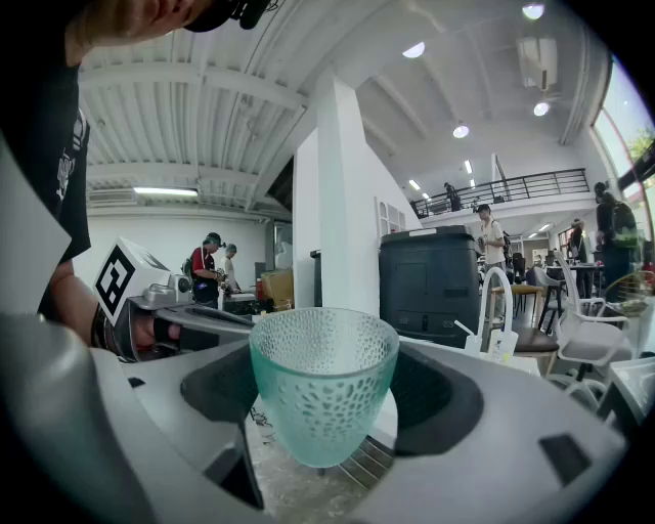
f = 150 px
1. the depth at pixel [382, 230]?
7.1 ft
2. What distance is pixel [444, 174] from the camera at?
15.2 ft
3. I'd like the distance from the camera to pixel [329, 340].
0.3 ft
